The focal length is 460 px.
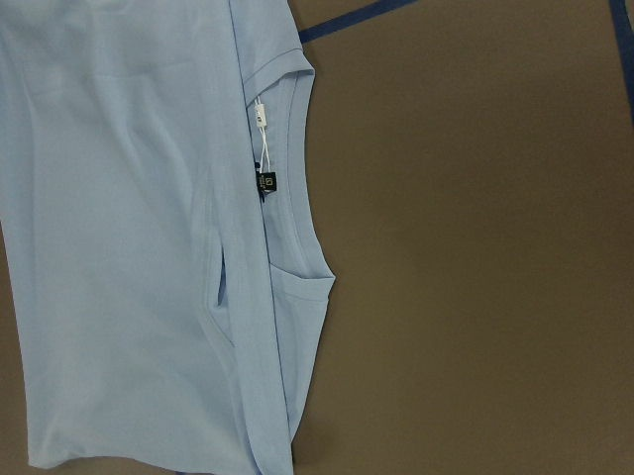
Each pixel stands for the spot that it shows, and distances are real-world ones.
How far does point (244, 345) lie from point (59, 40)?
347mm

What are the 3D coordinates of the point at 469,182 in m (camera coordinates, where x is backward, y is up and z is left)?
(-0.308, 0.036, -0.101)

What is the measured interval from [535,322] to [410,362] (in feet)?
0.288

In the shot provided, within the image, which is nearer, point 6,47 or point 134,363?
point 134,363

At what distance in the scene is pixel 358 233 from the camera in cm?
33.9

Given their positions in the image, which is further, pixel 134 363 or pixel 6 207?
pixel 6 207

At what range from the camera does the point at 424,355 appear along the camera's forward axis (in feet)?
1.061

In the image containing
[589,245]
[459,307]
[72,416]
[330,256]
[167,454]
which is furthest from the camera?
[72,416]

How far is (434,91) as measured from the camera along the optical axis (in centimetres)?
31.5

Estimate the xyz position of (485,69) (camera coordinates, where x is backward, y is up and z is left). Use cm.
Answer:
(-30.2, 11.0, -11.1)

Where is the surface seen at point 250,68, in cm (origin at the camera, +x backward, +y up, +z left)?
(-36.5, 13.3, 5.4)

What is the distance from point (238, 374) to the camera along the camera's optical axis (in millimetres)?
375

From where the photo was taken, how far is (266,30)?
0.357 metres

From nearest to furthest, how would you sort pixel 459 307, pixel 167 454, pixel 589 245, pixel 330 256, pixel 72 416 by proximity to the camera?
pixel 589 245
pixel 459 307
pixel 330 256
pixel 167 454
pixel 72 416

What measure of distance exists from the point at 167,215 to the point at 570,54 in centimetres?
32.4

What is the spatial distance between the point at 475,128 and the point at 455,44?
0.194 ft

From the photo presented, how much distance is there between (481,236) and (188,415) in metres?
0.289

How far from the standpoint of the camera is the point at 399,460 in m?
0.333

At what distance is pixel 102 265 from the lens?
43.3cm

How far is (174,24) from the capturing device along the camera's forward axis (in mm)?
392

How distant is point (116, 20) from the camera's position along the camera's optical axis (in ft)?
1.365

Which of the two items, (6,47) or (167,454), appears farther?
(6,47)

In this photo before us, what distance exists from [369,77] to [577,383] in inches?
9.71
